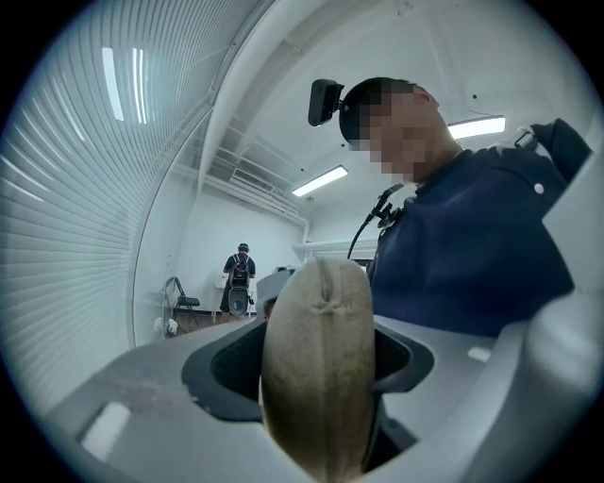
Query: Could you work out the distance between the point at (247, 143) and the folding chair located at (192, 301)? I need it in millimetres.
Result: They're about 2933 millimetres apart.
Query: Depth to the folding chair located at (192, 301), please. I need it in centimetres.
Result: Roughly 196.3 centimetres from the viewpoint.
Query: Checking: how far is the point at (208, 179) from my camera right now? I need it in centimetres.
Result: I'd say 229.6 centimetres.
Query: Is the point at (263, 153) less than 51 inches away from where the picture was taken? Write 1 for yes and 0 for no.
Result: 0
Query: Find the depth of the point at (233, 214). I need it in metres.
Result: Its depth is about 2.990 metres.
